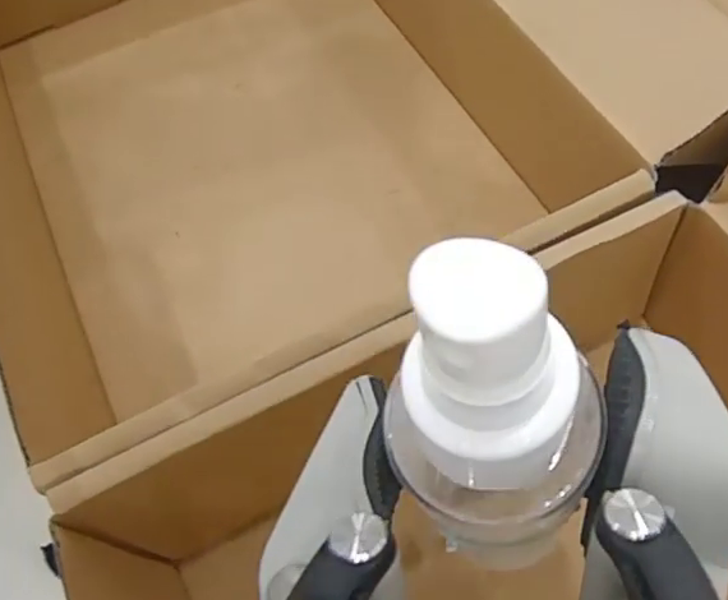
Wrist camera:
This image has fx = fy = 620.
Query: How far is the surface at (65, 409) located from the surface at (359, 472) in millimetres?
Result: 151 millimetres
Query: How far is the surface at (284, 244) located from the surface at (405, 77) in millimetres?
Result: 116 millimetres
Query: How far is the surface at (502, 581) located from the surface at (167, 123) in millimetres?
Result: 274 millimetres
Query: Which is nearer in depth, the surface at (502, 581) or the surface at (170, 75)?
Result: The surface at (502, 581)
